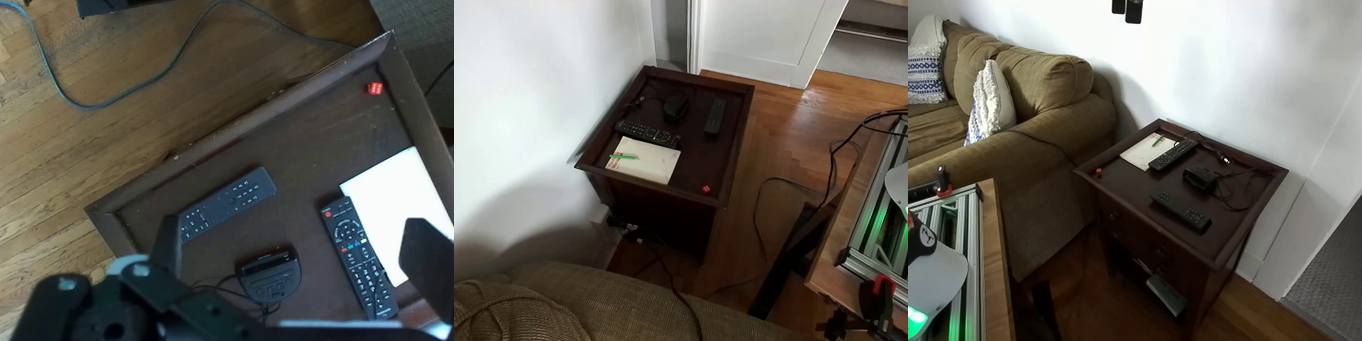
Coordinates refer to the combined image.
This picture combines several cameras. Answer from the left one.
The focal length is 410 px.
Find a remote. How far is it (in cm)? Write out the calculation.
Pixel: (234, 202)
Opposite edges: (215, 191), (230, 217)
Size in pixels = √((230 − 215)² + (217 − 191)²) = 30 px
True size ≈ 4.5 cm
Distance from the camera = focal length × true size / size in pixels = 410 × 4.5 / 30 = 61.5 cm
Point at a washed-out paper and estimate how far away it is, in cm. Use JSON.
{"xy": [403, 205], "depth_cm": 63.1}
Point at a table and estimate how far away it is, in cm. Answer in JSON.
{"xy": [326, 140], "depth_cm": 61.4}
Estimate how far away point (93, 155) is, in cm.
129.8
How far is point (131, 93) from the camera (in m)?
1.25
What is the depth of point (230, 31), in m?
1.21
